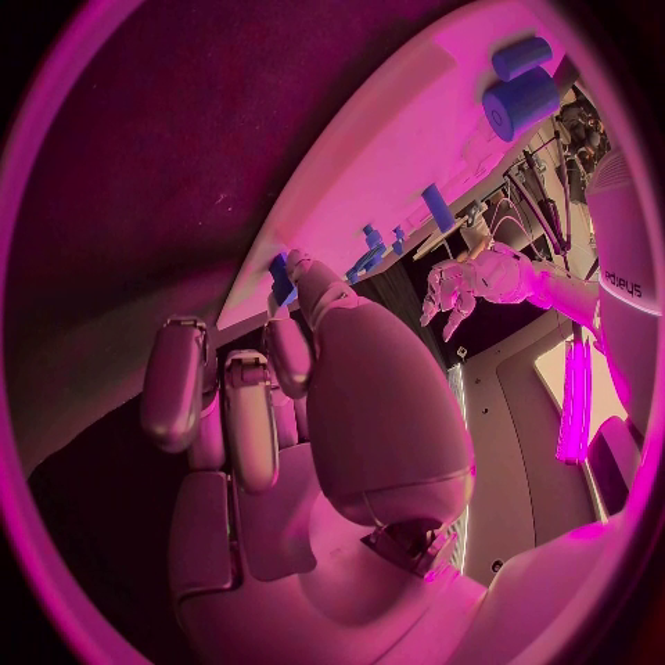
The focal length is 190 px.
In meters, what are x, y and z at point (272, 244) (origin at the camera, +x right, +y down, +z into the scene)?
(-0.033, -0.043, 0.106)

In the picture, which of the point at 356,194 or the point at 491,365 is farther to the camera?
the point at 491,365

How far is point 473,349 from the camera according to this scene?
2659 millimetres

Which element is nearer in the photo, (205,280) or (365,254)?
(205,280)

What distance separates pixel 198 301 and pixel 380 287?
5.483ft

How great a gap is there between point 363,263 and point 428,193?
0.512 feet

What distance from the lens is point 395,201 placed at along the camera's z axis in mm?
127

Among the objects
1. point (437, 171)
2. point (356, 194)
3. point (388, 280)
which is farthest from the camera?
point (388, 280)

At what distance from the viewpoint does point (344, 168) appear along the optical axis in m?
0.066

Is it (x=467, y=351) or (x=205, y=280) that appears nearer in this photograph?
(x=205, y=280)

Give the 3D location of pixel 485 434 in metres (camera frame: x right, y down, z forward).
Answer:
(1.629, 0.844, 1.397)

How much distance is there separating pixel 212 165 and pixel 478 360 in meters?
3.510

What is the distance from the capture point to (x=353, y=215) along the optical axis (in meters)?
0.111

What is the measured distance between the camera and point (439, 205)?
0.429 ft

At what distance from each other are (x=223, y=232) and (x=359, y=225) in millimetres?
96

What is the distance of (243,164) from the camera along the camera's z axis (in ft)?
0.184

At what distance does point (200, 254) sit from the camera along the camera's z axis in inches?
3.08

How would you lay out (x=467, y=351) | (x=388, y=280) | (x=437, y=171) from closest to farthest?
(x=437, y=171), (x=388, y=280), (x=467, y=351)

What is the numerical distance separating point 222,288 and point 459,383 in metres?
3.196

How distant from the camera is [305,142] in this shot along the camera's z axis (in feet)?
0.209

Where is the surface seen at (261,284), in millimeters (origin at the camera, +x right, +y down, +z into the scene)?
(-55, -31, 147)

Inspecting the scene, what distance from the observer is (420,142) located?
7.0cm

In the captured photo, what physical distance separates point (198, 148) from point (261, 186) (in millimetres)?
34
